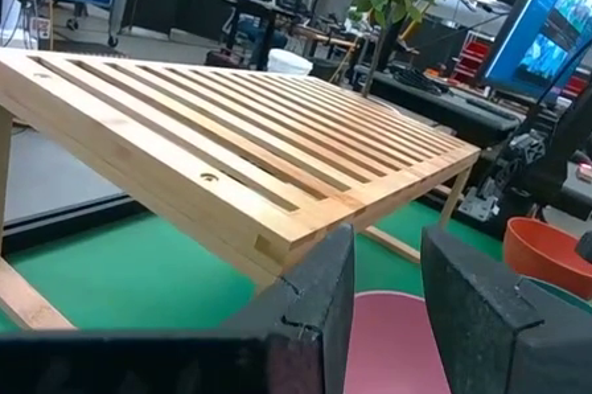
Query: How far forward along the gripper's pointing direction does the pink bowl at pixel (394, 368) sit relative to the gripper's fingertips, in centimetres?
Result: 15.6
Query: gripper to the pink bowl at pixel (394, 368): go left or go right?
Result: right
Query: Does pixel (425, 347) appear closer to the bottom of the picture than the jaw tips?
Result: yes
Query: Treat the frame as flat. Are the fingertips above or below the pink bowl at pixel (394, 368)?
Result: above
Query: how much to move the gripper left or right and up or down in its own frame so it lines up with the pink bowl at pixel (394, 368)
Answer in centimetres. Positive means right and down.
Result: [2.3, 19.9]
